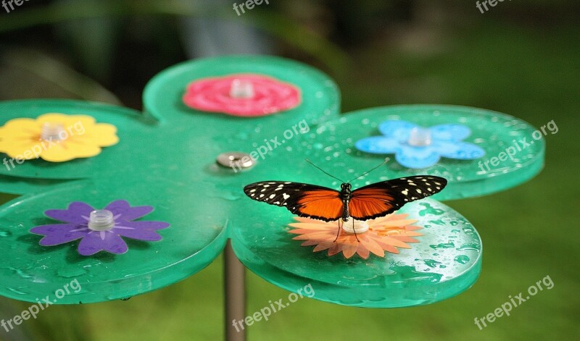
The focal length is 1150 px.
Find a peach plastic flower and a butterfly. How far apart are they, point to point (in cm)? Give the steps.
Peach plastic flower: pixel (367, 240), depth ~ 41.4 cm
Butterfly: pixel (345, 198), depth ~ 40.2 cm
Offset across the image ~ 1.8 cm
Depth offset = 41.4 - 40.2 = 1.2 cm
Distance = sqrt(offset across the image**2 + depth offset**2) = sqrt(1.8**2 + 1.2**2) = 2.2 cm
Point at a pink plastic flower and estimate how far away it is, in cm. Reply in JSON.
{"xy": [241, 95], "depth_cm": 54.5}
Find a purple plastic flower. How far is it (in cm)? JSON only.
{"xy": [98, 227], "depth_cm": 42.0}
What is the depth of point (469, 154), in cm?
48.2
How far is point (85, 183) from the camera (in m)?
0.462
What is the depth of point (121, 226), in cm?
42.2
